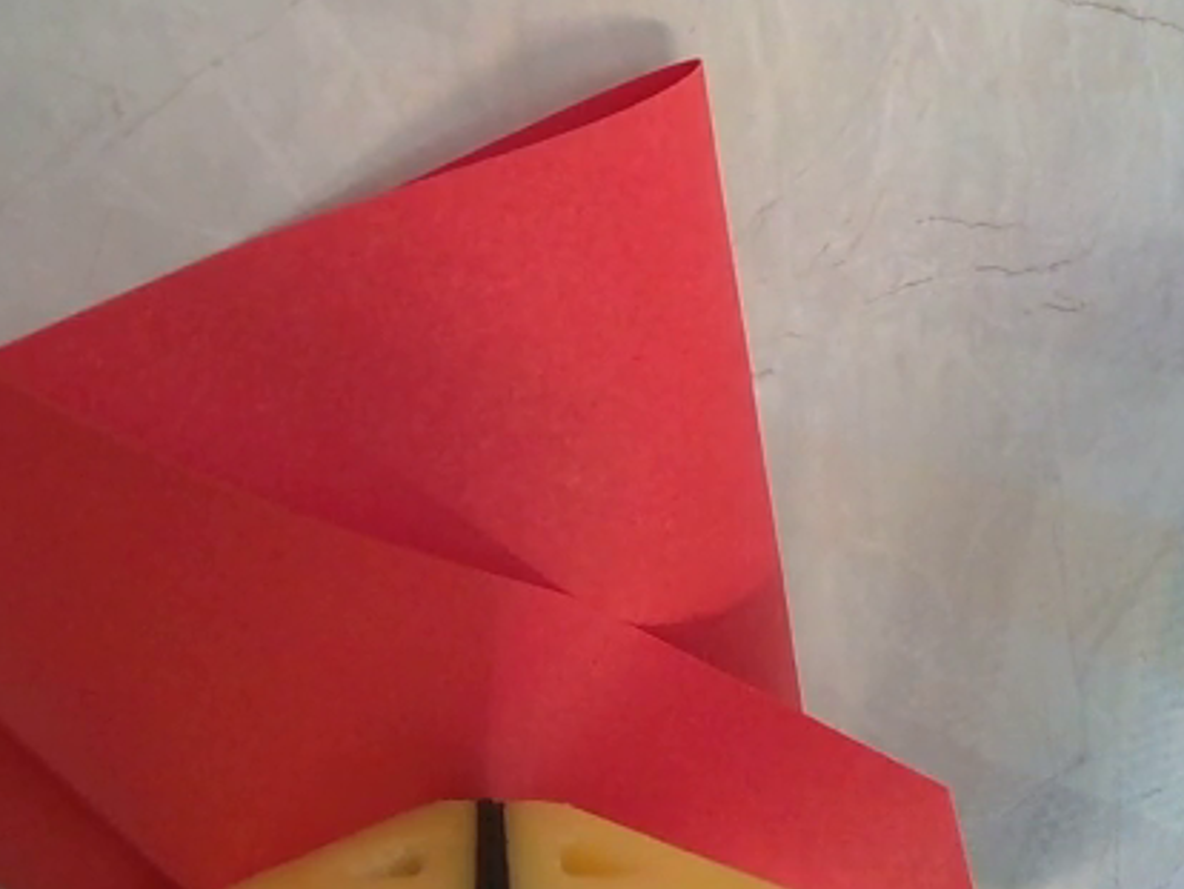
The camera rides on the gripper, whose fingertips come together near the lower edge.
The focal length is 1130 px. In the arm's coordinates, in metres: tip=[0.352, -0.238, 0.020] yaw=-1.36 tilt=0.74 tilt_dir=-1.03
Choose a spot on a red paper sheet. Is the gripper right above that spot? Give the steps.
Red paper sheet: at (253, 681)
Going straight down, the gripper lands at: (473, 848)
Offset right in the image ≈ -0.021 m
Offset up in the image ≈ 0.023 m
Image right, in the arm's axes = (cos(yaw), sin(yaw)) = (cos(-1.36), sin(-1.36)) = (0.209, -0.978)
Image up, in the arm's axes = (-sin(yaw), cos(yaw)) = (0.978, 0.209)
Move = offset right * image right + offset up * image up = -0.021 * (0.209, -0.978) + 0.023 * (0.978, 0.209) = (0.018, 0.025) m
Target = tip + move = (0.352, -0.238) + (0.018, 0.025) = (0.370, -0.213) m
Distance to move = sqrt(0.018^2 + 0.025^2) = 0.031 m
Lined up (within 0.02 m)? 0.031 >= 0.02, so no
